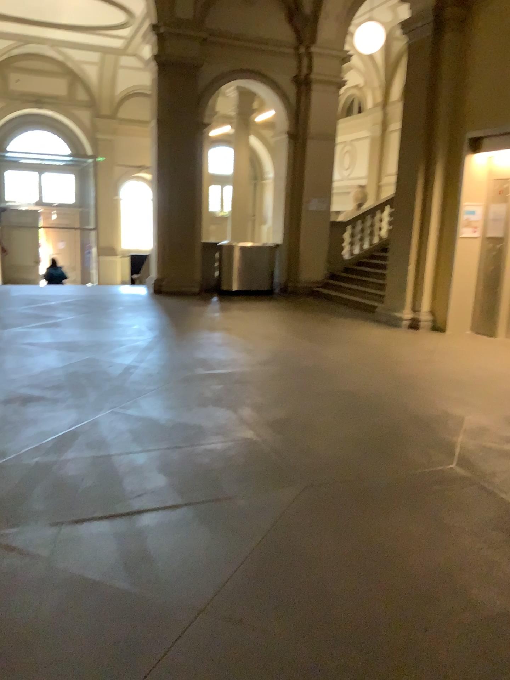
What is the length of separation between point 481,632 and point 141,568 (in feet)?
4.36

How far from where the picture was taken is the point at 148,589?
2.22 m

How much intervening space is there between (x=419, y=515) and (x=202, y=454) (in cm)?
134

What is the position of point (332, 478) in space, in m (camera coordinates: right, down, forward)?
(0.44, 0.80, 3.26)

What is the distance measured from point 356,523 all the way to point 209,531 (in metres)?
0.71

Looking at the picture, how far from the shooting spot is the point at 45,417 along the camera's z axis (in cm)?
405

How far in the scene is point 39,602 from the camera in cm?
212

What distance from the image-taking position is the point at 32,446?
3.54 meters

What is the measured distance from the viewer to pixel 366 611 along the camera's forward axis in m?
2.15

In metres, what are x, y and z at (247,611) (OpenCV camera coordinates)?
(-0.03, 1.01, 2.11)

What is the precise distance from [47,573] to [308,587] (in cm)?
105

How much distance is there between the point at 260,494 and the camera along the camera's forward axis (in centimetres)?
303

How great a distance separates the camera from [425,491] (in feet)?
10.3

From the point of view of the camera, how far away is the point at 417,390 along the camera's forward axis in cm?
497

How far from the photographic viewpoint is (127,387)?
477cm

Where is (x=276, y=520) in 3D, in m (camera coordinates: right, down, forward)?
(0.10, 0.89, 2.76)
